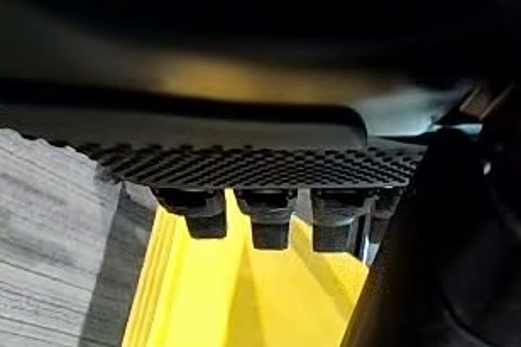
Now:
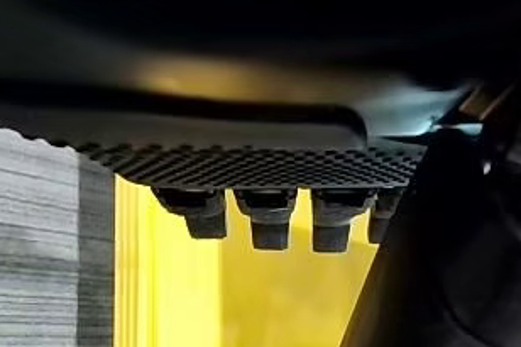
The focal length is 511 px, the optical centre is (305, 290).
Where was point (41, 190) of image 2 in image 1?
[51, 285]
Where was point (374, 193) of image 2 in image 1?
on the gripper
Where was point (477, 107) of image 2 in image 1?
on the gripper
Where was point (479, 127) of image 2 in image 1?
on the gripper
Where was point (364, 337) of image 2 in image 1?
on the gripper
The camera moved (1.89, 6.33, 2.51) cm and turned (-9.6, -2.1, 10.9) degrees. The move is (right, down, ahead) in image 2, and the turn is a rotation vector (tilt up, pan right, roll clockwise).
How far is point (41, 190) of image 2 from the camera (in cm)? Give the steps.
Match in image 1: (51, 285)
Lens distortion: small
Without the rotation = (51, 285) rotated by (9.6, 2.1, -10.9) degrees = (68, 246)
Shift in y = 246 - 190 = 56 px
Pixels from centre = 246 - 290 = -44 px
Depth = (focal length * move down - pixels from centre * move ahead) / shift = (511 * 6.33 - (-44) * 2.51) / 56 = (3234.63 - (-110.44)) / 56 = 3345.07 / 56 = 59.7 cm
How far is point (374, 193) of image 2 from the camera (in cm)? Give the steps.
Match in image 1: it moves with the camera, so can't triangulate
Estimated depth ≈ 13.7 cm
